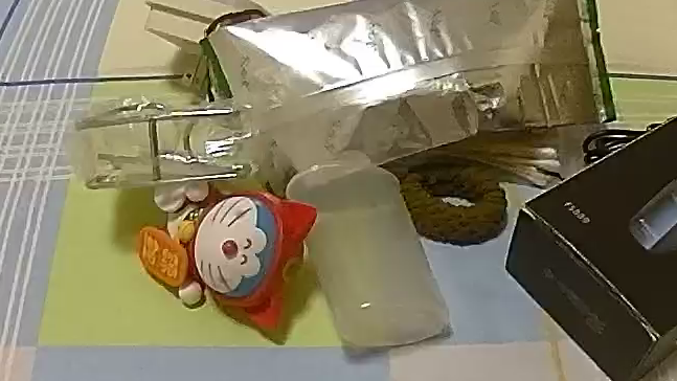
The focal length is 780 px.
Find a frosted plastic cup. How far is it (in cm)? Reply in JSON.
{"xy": [368, 259], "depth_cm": 32.9}
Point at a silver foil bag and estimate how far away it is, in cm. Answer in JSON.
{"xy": [403, 74], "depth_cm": 33.7}
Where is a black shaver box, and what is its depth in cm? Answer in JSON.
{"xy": [647, 240], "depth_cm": 30.1}
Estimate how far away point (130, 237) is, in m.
0.346
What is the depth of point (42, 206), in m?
0.355
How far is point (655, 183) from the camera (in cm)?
32.1
